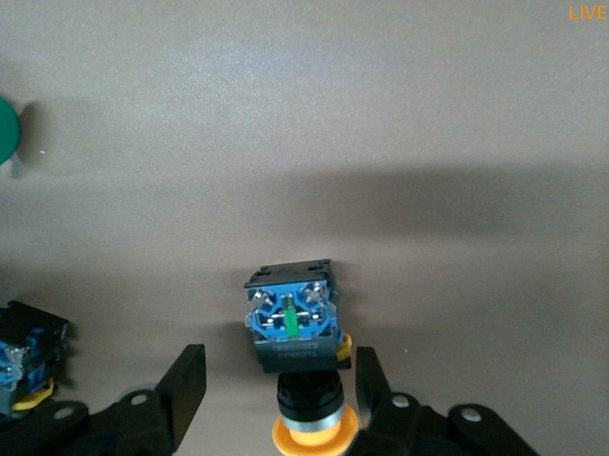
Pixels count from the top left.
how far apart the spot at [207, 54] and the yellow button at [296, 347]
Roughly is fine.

122 mm

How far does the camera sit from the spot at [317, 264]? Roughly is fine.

155 mm

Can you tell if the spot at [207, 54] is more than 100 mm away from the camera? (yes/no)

yes

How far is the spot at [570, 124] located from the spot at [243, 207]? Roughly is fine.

133 mm

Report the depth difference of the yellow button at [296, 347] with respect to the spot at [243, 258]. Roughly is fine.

-26 mm

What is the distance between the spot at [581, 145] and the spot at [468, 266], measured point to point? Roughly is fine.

63 mm

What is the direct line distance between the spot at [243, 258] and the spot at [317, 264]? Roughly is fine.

35 mm

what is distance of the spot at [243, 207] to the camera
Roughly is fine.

161 mm

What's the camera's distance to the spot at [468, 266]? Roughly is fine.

156 mm

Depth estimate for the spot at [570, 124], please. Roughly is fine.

139 mm

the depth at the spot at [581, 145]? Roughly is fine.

140 mm

